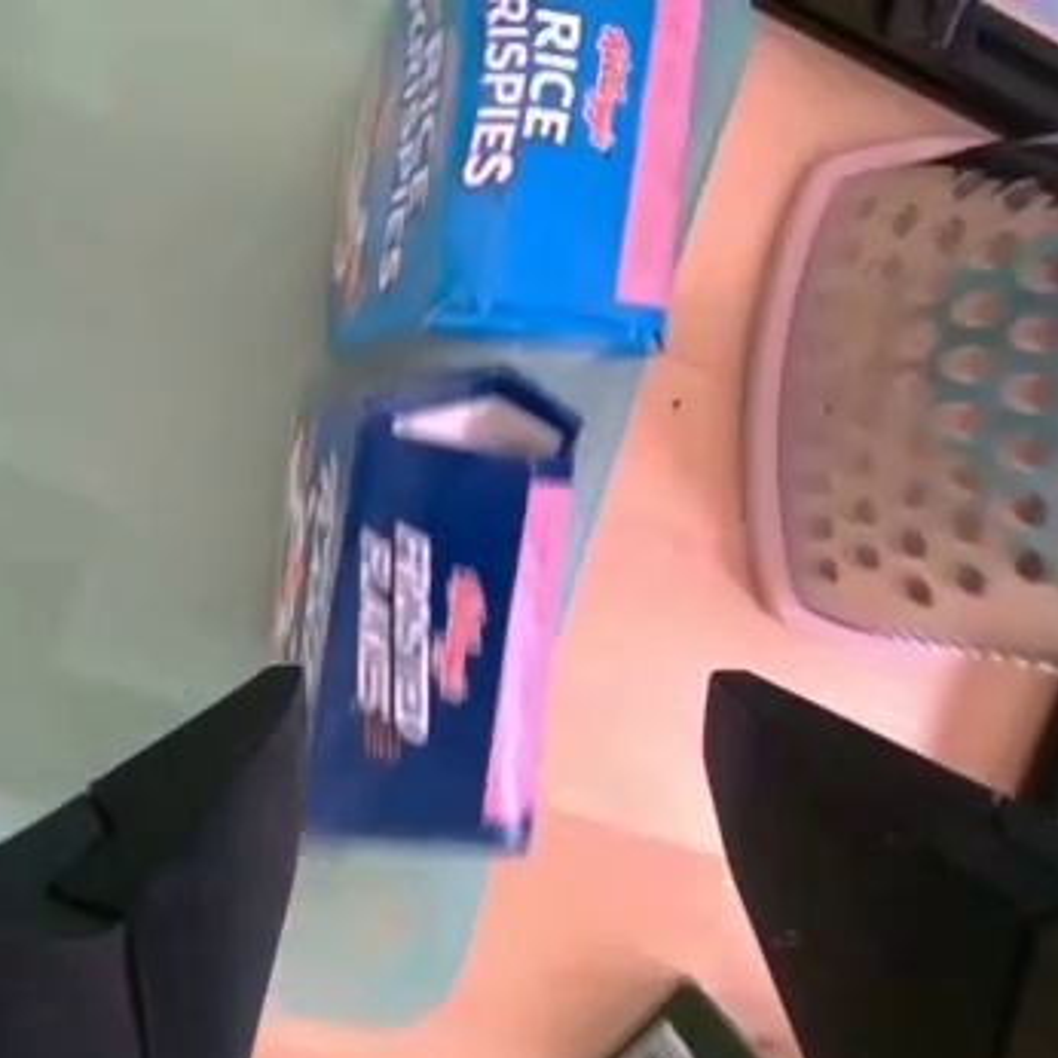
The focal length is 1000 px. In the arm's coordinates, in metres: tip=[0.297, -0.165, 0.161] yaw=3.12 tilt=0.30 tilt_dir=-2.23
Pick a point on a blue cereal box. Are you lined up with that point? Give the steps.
Blue cereal box: at (432, 460)
Going straight down, the gripper lands at: (439, 626)
Gap right in the image ≈ -0.001 m
Gap up in the image ≈ 0.026 m
Image right, in the arm's axes = (cos(yaw), sin(yaw)) = (cos(3.12), sin(3.12)) = (-1.000, 0.022)
Image up, in the arm's axes = (-sin(yaw), cos(yaw)) = (-0.022, -1.000)
Move = gap right * image right + gap up * image up = -0.001 * (-1.000, 0.022) + 0.026 * (-0.022, -1.000) = (0.000, -0.026) m
Target = tip + move = (0.297, -0.165) + (0.000, -0.026) = (0.297, -0.191) m
Distance to move = sqrt(0.000^2 + (-0.026)^2) = 0.026 m
Lined up (within 0.02 m)? 0.026 >= 0.02, so no
